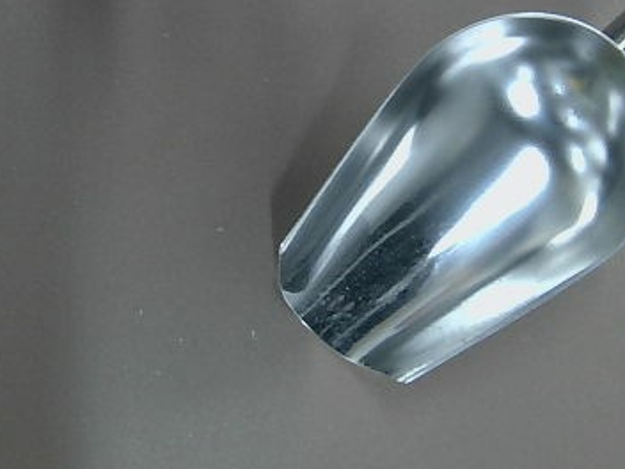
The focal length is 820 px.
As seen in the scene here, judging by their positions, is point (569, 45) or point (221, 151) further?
point (221, 151)

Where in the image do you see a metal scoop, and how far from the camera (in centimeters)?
[473,203], 31.1 centimeters

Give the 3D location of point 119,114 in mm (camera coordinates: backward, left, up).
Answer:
(-307, 74, 46)

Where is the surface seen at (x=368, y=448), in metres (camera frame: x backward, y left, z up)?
(-0.333, -0.021, -0.083)

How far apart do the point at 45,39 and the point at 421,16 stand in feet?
0.484

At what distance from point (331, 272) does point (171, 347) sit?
0.068m

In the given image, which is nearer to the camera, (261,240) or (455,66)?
(455,66)

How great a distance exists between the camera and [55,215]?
0.306m

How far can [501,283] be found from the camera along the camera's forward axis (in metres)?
0.314

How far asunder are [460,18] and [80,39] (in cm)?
15.0

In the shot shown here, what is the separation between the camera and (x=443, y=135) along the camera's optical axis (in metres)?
0.306

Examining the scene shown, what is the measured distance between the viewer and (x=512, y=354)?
0.341 m

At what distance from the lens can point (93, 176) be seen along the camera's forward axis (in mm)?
307

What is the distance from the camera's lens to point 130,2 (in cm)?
30.5

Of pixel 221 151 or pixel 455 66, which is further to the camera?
pixel 221 151

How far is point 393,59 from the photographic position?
325mm

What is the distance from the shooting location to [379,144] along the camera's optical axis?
0.299m

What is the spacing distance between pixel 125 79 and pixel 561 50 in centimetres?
16.0
